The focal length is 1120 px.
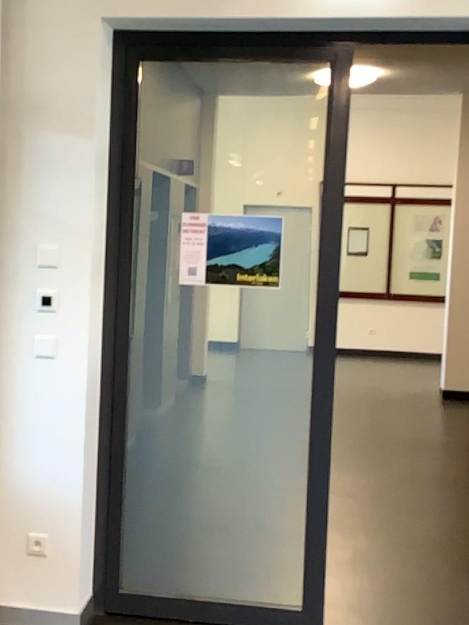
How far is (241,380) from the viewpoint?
478 cm

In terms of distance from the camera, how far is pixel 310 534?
462 cm

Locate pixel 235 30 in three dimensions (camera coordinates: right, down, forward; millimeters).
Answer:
(6, -1094, 4358)

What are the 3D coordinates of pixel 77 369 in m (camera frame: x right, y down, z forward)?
(-0.62, 0.22, 4.37)

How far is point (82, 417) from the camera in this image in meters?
4.38

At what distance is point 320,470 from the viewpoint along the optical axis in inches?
182

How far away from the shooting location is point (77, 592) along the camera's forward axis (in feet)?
14.7

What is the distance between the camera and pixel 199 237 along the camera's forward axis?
466 cm

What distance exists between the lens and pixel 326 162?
4.57 m

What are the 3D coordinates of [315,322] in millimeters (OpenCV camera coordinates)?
(323, 38, 4552)

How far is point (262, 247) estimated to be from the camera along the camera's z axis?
15.3 ft

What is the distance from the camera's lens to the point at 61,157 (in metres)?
4.35
